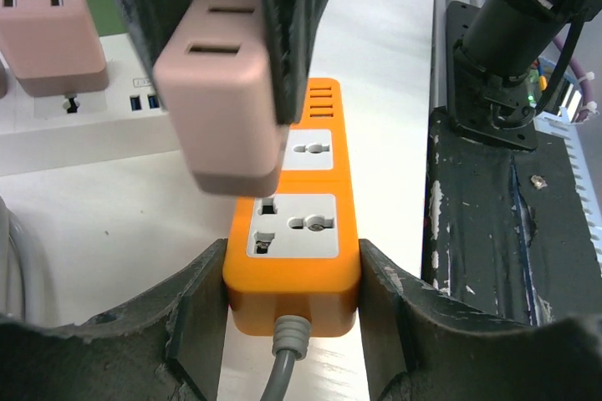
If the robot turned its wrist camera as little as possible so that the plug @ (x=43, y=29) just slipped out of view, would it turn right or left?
right
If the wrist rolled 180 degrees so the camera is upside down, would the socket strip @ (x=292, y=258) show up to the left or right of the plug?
left
